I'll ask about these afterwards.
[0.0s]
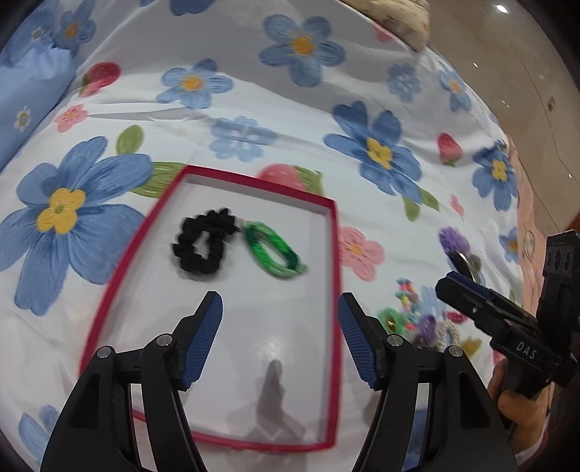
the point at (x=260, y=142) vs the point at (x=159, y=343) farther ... The point at (x=260, y=142).
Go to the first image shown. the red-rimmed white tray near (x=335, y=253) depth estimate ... 246 millimetres.
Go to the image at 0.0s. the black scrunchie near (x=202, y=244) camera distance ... 227 millimetres.
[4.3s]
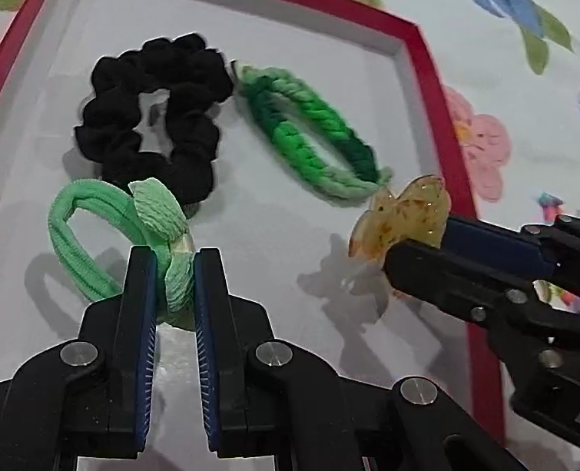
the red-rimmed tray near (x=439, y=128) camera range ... 239 millimetres.
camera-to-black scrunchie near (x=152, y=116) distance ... 179 millimetres.
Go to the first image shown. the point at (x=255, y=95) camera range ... 371 millimetres.
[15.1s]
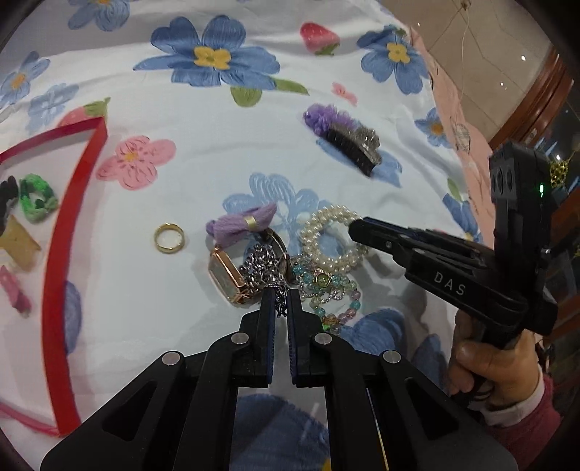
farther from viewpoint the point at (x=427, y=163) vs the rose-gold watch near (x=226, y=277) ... The point at (x=427, y=163).
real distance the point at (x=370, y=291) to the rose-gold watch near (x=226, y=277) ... 119 millimetres.
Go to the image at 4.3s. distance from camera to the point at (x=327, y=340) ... 185 millimetres.
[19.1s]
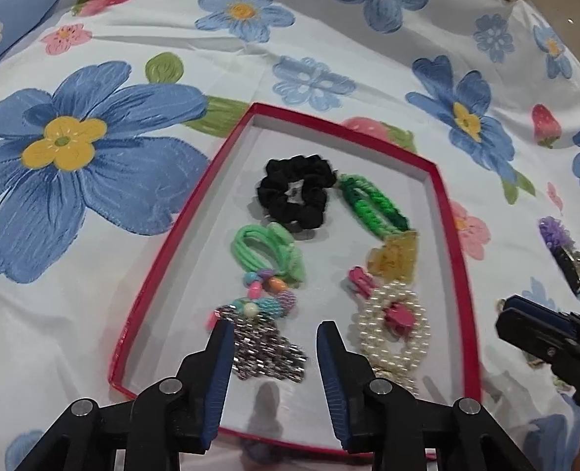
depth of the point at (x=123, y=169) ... 207 millimetres.
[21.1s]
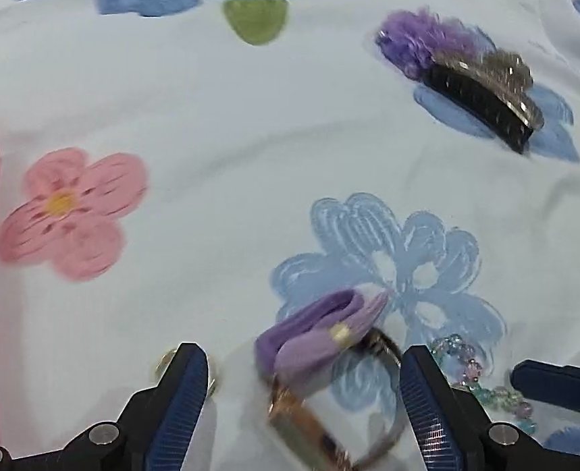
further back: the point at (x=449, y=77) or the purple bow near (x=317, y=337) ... The point at (x=449, y=77).
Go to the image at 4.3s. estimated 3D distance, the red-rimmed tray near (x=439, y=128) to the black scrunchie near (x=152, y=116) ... 149 millimetres.
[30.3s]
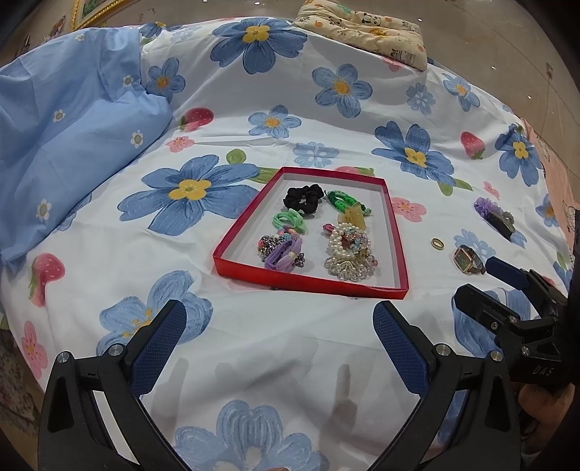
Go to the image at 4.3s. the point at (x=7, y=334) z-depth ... 131 millimetres.
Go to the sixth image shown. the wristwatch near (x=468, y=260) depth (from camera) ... 235 millimetres.
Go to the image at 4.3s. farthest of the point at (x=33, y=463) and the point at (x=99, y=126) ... The point at (x=99, y=126).
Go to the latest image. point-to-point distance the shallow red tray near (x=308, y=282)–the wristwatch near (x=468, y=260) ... 243 millimetres.
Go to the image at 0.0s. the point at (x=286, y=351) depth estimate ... 189 millimetres.
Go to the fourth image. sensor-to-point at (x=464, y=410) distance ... 61 millimetres.
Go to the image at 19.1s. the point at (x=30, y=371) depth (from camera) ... 104 millimetres.
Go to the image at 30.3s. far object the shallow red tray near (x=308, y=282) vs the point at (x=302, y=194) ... The point at (x=302, y=194).
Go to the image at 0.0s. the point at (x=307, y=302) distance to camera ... 226 millimetres.
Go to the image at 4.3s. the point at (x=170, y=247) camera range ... 124 millimetres.
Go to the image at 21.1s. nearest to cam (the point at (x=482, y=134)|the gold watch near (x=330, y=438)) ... The gold watch near (x=330, y=438).
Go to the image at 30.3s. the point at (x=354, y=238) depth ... 265 millimetres.
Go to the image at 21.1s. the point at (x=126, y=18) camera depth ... 256 millimetres.
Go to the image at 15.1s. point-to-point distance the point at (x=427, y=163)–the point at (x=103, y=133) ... 609 millimetres.
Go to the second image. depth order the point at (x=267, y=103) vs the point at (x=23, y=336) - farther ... The point at (x=267, y=103).
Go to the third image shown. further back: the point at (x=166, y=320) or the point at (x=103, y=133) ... The point at (x=103, y=133).
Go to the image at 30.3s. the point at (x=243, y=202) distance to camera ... 362 millimetres.
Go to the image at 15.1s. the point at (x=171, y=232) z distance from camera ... 154 millimetres.
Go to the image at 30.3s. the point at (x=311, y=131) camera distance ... 556 millimetres.
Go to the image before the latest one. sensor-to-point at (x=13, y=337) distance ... 147 millimetres.
